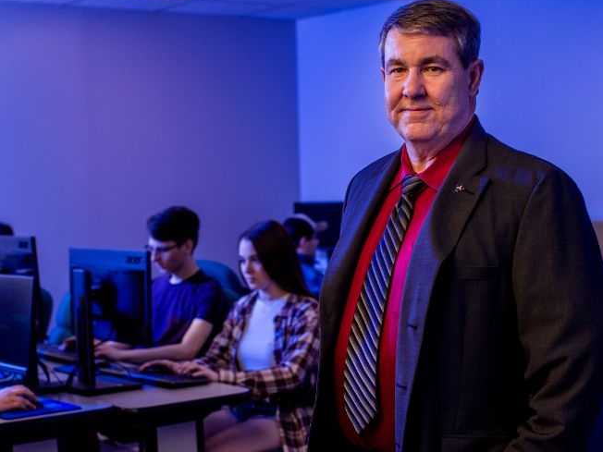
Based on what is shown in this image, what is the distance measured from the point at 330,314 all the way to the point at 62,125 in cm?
544

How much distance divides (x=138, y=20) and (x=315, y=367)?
439cm

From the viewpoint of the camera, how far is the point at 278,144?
26.3 feet

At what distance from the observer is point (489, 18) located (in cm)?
671

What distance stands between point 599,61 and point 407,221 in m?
4.92

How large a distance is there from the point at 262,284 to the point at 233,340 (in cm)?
28

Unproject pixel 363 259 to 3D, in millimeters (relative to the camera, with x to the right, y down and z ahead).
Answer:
(114, 62, 1759)

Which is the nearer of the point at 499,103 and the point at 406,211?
the point at 406,211

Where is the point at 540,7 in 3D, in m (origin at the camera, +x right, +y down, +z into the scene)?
(1.61, -1.47, 6.42)

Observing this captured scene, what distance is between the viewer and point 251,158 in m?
7.83

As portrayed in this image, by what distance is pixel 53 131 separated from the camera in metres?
6.78

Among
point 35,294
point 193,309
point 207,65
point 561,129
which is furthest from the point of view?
point 207,65

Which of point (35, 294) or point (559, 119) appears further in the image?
point (559, 119)

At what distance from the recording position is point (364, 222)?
1.77 m

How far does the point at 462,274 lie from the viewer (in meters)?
1.51

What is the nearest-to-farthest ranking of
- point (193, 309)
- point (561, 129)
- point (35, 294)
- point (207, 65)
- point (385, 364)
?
point (385, 364) → point (35, 294) → point (193, 309) → point (561, 129) → point (207, 65)

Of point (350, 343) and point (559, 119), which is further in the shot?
point (559, 119)

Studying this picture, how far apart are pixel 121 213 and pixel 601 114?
3480mm

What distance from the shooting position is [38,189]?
671cm

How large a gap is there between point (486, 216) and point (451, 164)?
15cm

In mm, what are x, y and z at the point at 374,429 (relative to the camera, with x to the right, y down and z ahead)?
(129, 361, 1682)

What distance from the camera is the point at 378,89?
7.39 meters

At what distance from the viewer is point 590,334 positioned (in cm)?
146
